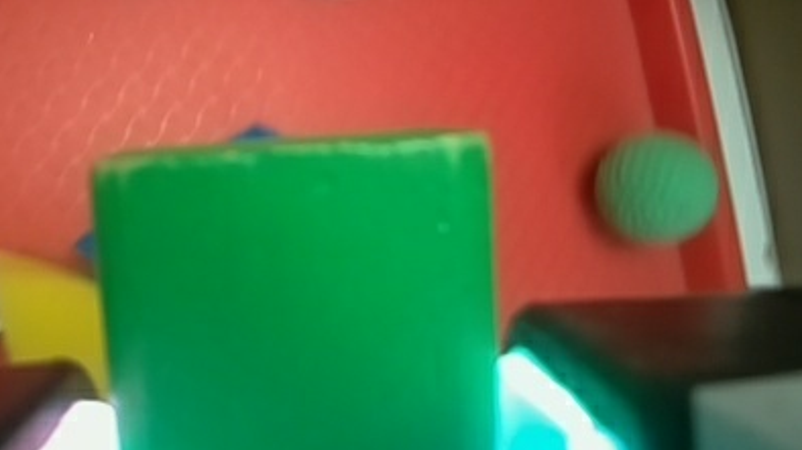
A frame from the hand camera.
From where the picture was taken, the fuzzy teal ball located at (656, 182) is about 23.0 cm away.
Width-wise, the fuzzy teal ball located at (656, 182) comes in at 4.2 cm.
